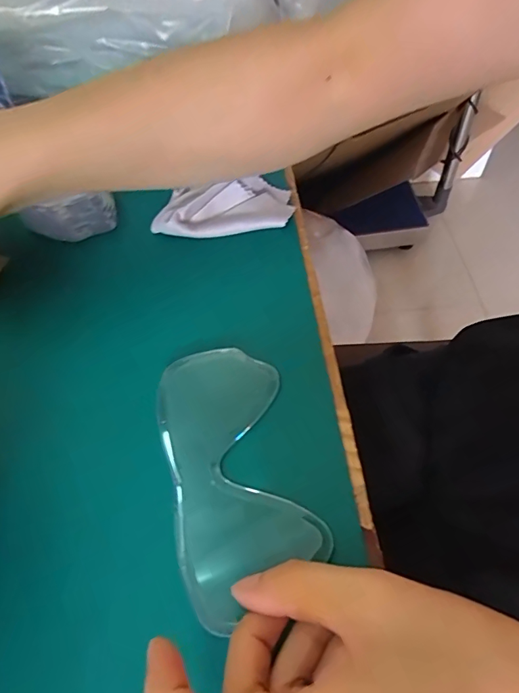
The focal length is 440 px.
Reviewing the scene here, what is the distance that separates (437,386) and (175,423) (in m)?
0.243

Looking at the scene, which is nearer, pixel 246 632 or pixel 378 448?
pixel 246 632

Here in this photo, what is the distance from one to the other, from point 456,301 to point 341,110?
1.111 metres

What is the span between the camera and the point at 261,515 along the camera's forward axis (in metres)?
0.207

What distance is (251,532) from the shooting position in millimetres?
203

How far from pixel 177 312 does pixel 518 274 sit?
1.182 metres

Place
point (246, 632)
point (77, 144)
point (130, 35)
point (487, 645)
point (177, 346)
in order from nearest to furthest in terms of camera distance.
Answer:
point (487, 645) < point (246, 632) < point (77, 144) < point (177, 346) < point (130, 35)

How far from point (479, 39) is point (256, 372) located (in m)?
0.190

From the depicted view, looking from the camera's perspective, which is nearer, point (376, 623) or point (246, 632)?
point (376, 623)

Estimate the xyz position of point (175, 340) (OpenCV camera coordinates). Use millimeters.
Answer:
(-69, -5, 357)

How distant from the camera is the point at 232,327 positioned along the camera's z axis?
0.362 meters

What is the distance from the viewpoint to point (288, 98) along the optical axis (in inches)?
9.45

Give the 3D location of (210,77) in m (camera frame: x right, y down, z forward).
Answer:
(-0.025, -0.138, 0.225)

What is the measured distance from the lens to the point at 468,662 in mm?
134

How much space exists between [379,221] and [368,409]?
888mm

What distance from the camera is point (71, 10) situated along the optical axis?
38.0 cm

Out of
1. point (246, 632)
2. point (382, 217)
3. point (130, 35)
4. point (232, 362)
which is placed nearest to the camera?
point (246, 632)

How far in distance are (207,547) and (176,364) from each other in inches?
3.94

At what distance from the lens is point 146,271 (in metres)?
0.344

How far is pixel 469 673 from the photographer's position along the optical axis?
0.131m

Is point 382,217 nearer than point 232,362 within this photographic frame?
No

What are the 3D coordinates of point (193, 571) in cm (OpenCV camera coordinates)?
(-2.9, 9.8, 19.2)

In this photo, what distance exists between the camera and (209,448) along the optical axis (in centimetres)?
22.6
